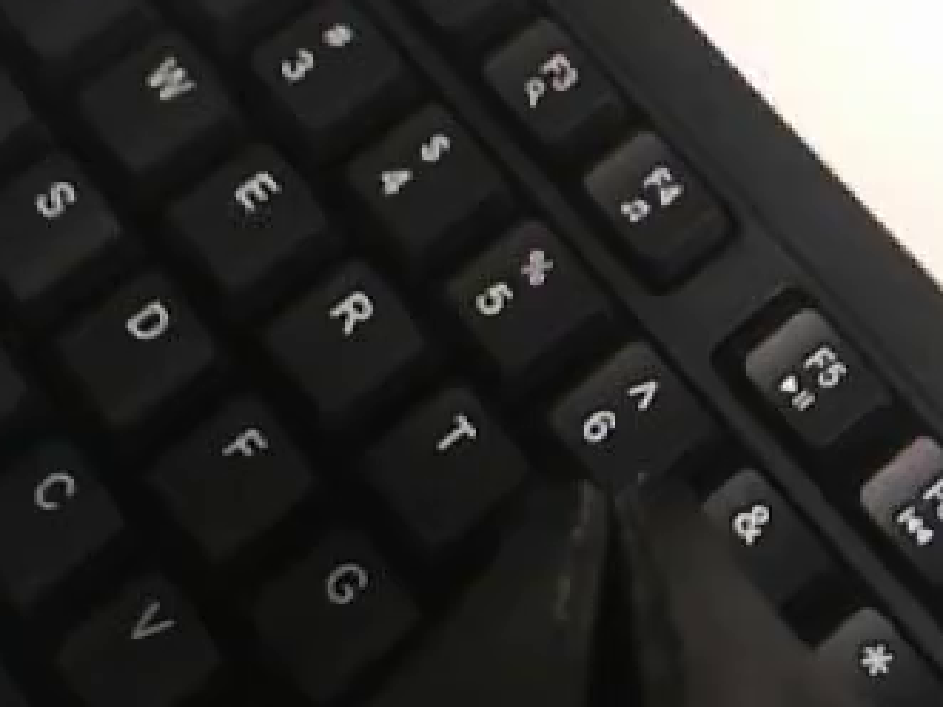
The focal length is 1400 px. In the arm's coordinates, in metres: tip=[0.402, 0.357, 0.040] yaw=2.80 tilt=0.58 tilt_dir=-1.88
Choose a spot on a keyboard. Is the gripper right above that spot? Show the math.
Keyboard: pixel (215, 189)
Going straight down, the gripper lands at: (604, 641)
Offset right in the image ≈ -0.047 m
Offset up in the image ≈ 0.050 m
Image right, in the arm's axes = (cos(yaw), sin(yaw)) = (cos(2.80), sin(2.80)) = (-0.942, 0.335)
Image up, in the arm's axes = (-sin(yaw), cos(yaw)) = (-0.335, -0.942)
Move = offset right * image right + offset up * image up = -0.047 * (-0.942, 0.335) + 0.050 * (-0.335, -0.942) = (0.028, -0.063) m
New position = tip + move = (0.402, 0.357) + (0.028, -0.063) = (0.430, 0.294) m
Length of the move = sqrt(0.028^2 + (-0.063)^2) = 0.069 m
Lined up (within 0.02 m)? 0.069 >= 0.02, so no
